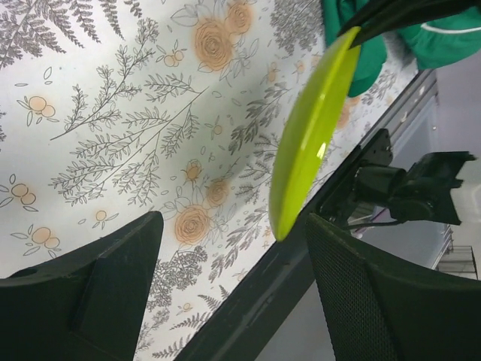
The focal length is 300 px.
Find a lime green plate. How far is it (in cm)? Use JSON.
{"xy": [310, 129], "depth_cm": 14.2}
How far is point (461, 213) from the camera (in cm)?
33.2
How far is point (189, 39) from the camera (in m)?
0.255
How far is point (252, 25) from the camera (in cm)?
29.2
